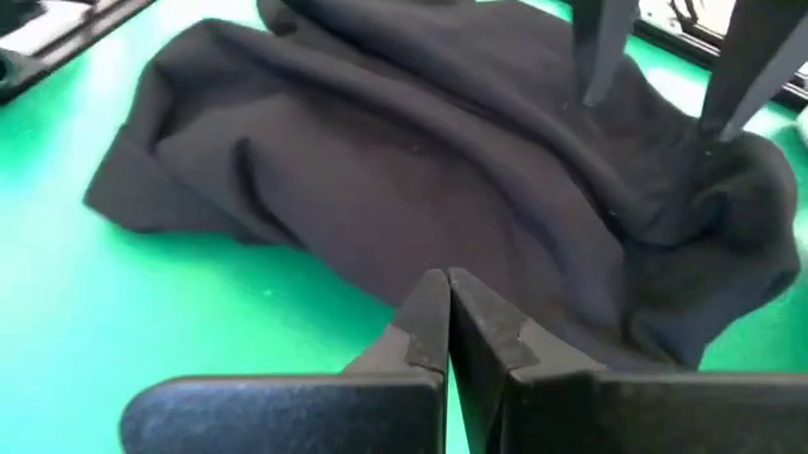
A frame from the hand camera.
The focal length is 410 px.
Is the gap between the fingertips and the black cloth garment at column 374, row 136 smaller than 20 centimetres? -> yes
